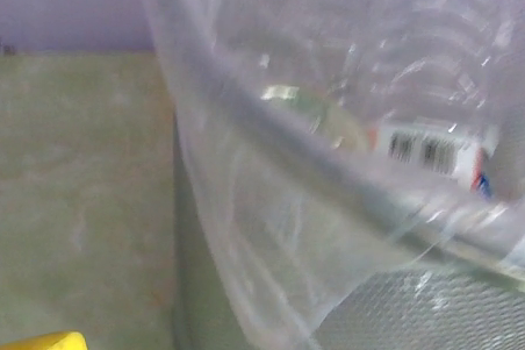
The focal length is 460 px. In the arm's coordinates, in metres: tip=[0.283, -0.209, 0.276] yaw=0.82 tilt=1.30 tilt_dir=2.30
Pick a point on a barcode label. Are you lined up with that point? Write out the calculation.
Barcode label: pixel (432, 150)
Spot straight below the gripper: below the picture
Error right in the picture ≈ 0.060 m
Error up in the picture ≈ 0.104 m
Picture right, in the arm's axes = (cos(yaw), sin(yaw)) = (cos(0.82), sin(0.82)) = (0.682, 0.731)
Picture up, in the arm's axes = (-sin(yaw), cos(yaw)) = (-0.731, 0.682)
Move = error right × picture right + error up × picture up = 0.060 × (0.682, 0.731) + 0.104 × (-0.731, 0.682) = (-0.035, 0.115) m
Goal = tip + move = (0.283, -0.209) + (-0.035, 0.115) = (0.248, -0.094) m
Distance to move = √((-0.035)² + 0.115²) = 0.120 m
Lined up (within 0.02 m)? 0.120 ≥ 0.02, so no
